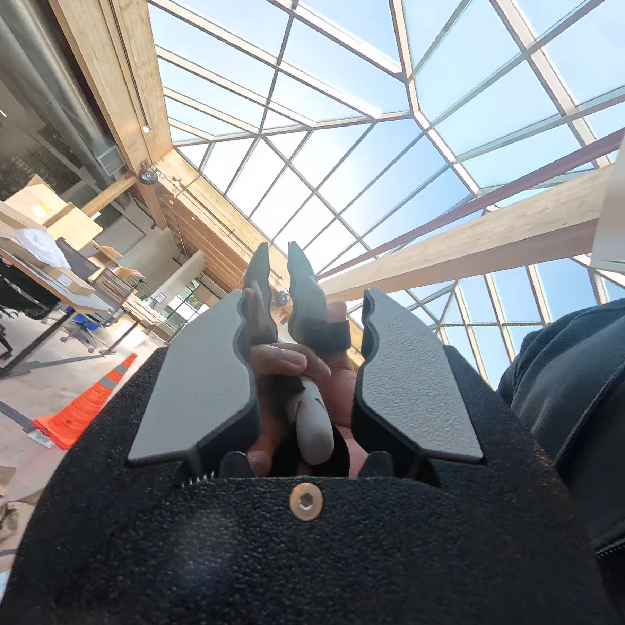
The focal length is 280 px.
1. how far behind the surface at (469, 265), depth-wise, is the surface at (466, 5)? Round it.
57 centimetres.
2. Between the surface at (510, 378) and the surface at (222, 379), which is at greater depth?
The surface at (510, 378).
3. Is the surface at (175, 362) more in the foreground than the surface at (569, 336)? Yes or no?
Yes.
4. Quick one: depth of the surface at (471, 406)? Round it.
7 centimetres.
